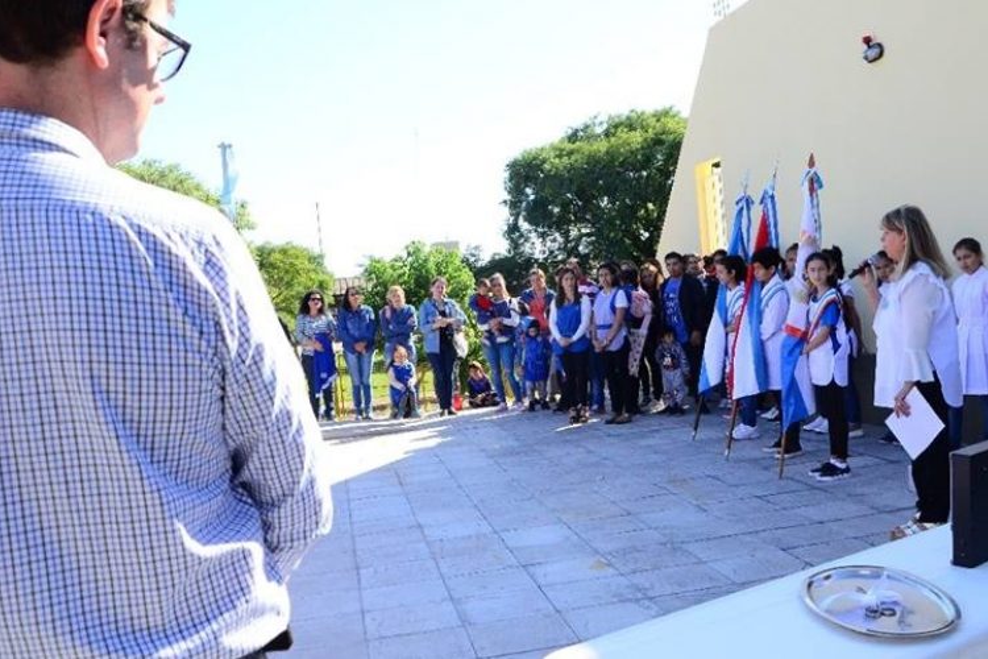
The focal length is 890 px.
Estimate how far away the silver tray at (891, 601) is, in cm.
179.1
